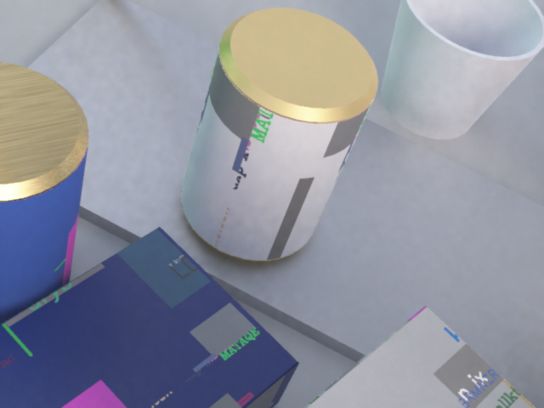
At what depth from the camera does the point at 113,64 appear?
534mm

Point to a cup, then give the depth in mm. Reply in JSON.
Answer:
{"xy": [449, 73], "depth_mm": 524}

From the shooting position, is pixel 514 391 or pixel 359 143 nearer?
pixel 514 391

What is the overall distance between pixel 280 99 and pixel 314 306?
122 mm

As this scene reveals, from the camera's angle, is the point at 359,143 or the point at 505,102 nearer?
the point at 359,143

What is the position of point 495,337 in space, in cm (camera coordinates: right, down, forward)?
(11.7, 7.0, 47.4)

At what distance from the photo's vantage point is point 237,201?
43.1 centimetres

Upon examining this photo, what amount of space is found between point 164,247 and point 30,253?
0.073 metres

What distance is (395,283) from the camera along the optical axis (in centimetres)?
48.1

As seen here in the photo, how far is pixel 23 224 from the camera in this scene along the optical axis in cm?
34.8

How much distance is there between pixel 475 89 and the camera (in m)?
0.532

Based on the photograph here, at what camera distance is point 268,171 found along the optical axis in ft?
1.349

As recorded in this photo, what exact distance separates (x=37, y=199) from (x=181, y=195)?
13.9 cm

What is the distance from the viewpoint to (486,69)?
51.6 cm

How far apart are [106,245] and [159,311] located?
0.254 ft

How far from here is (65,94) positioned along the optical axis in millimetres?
369

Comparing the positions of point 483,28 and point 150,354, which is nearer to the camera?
point 150,354

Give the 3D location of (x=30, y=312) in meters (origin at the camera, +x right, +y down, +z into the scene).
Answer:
(-0.102, 0.045, 0.382)
